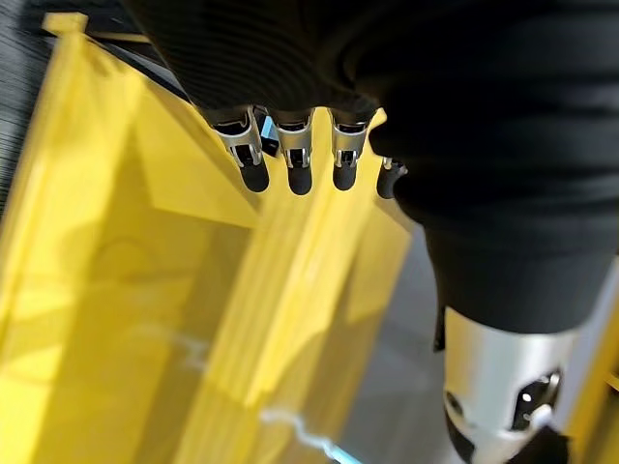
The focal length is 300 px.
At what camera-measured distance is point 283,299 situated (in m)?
0.17

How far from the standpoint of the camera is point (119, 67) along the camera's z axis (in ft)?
1.14

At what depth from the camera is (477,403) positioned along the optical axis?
68 mm

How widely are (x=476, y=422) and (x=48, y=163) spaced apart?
41.4 cm

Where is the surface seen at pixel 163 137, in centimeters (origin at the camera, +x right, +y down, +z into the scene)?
(-20.9, -15.4, 41.7)

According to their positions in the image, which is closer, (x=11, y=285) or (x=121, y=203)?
(x=11, y=285)

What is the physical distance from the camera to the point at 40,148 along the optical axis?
30.2cm

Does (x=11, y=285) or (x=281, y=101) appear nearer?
(x=281, y=101)

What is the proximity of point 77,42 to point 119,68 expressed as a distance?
0.04 metres

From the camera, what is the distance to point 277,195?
0.18 m

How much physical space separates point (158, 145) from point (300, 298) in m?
0.35

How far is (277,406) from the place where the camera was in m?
0.21

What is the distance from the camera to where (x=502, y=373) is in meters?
0.06

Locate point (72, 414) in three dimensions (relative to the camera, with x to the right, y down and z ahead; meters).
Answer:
(-0.316, 0.214, 0.391)

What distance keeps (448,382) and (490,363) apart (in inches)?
0.58

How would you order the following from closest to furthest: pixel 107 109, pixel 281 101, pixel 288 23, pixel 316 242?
pixel 288 23, pixel 281 101, pixel 316 242, pixel 107 109

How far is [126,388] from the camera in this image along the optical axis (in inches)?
17.78

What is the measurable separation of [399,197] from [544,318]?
0.04m

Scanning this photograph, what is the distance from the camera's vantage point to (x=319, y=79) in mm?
73

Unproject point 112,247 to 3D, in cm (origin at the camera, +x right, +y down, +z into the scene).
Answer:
(-26.0, -0.2, 38.9)

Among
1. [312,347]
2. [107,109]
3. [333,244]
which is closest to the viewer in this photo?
[333,244]

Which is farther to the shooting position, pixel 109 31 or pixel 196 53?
pixel 109 31

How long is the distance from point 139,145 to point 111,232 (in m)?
0.12
